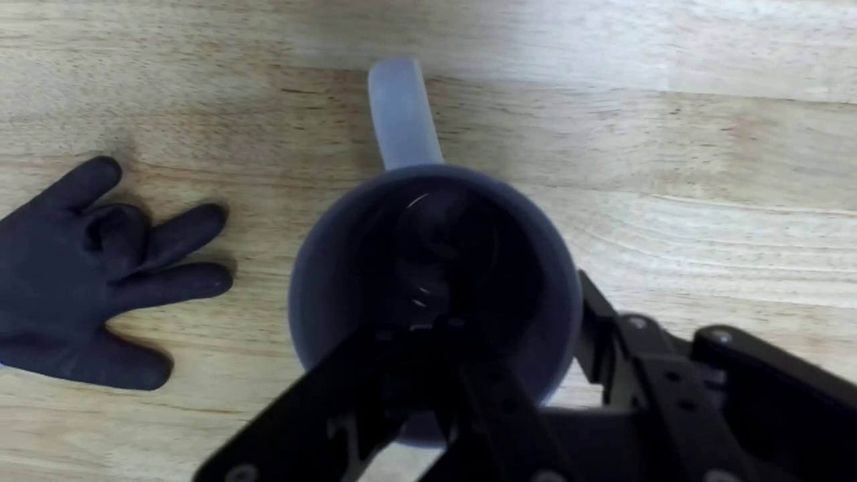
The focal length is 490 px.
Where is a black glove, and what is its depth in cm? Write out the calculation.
Location: (60, 282)
Edge pixels: (94, 383), (124, 203)
Size in the image = √((124 - 94)² + (383 - 203)²) = 182 px
True size ≈ 10.6 cm
Depth = focal length × true size / size in the image = 490 × 10.6 / 182 = 28.5 cm
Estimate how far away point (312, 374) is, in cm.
10.5
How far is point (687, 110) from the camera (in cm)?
24.5
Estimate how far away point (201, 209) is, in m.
0.26
